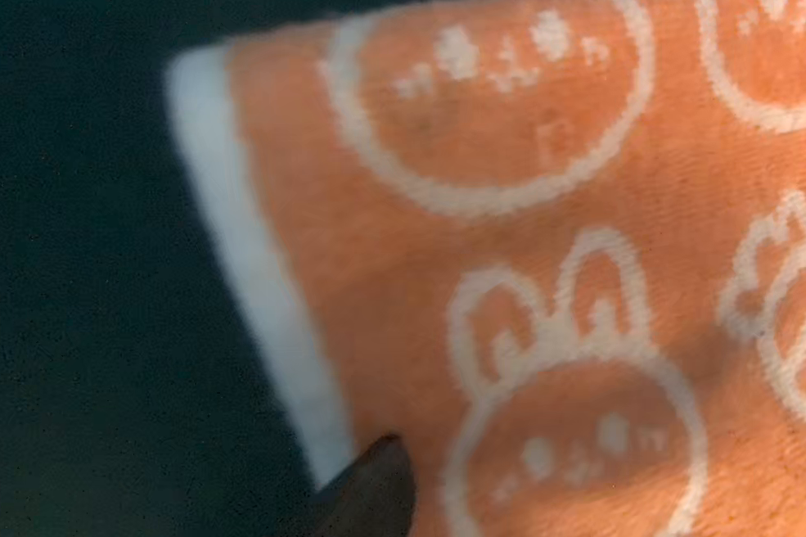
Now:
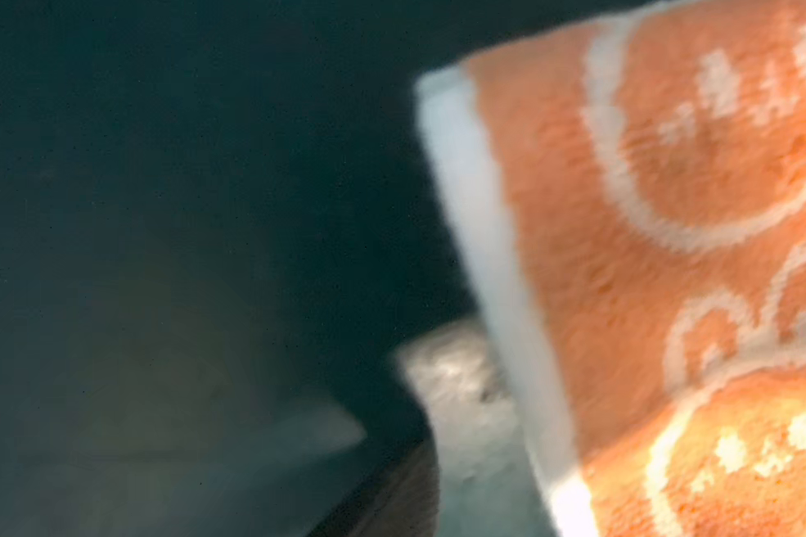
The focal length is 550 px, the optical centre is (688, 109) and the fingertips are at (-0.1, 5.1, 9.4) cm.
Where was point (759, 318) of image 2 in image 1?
[553, 304]
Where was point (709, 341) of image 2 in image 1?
[500, 326]
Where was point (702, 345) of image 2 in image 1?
[492, 329]
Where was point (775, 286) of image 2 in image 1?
[566, 272]
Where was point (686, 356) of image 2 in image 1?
[475, 341]
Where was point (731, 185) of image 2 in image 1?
[483, 147]
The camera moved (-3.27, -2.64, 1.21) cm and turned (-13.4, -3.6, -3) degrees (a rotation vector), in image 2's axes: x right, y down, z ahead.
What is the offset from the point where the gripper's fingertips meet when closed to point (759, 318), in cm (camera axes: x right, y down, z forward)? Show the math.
Match in image 1: (553, 304)
Lens distortion: small
Without the rotation = (553, 304) rotated by (13.4, 3.6, 3) degrees = (589, 161)
Parallax in x = 589 - 759 = -170 px
Pixels from centre = 589 - 688 = -99 px
Depth = (focal length · move right - pixels from centre · move ahead) / parallax = (550 · (-3.27) - (-99) · 1.21) / (-170) = (-1798.5 - (-119.79)) / (-170) = -1678.71 / (-170) = 9.9 cm
Right of the camera ≈ 1.3 cm
Down from the camera ≈ 3.5 cm
Offset = (right, down, depth) - fingertips = (1.3, 3.5, 9.9) - (-0.1, 5.1, 9.4) = (1.4, -1.6, 0.5) cm
Is that point where the fingertips would close? maybe
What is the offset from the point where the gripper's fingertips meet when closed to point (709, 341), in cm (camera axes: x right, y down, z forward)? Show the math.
Match in image 1: (500, 326)
Lens distortion: small
Without the rotation = (500, 326) rotated by (13.4, 3.6, 3) degrees = (541, 177)
Parallax in x = 541 - 709 = -168 px
Pixels from centre = 541 - 688 = -147 px
Depth = (focal length · move right - pixels from centre · move ahead) / parallax = (550 · (-3.27) - (-147) · 1.21) / (-168) = (-1798.5 - (-177.87)) / (-168) = -1620.63 / (-168) = 9.6 cm
Right of the camera ≈ 0.4 cm
Down from the camera ≈ 3.8 cm
Offset = (right, down, depth) - fingertips = (0.4, 3.8, 9.6) - (-0.1, 5.1, 9.4) = (0.5, -1.3, 0.2) cm
Is that point where the fingertips would close? maybe
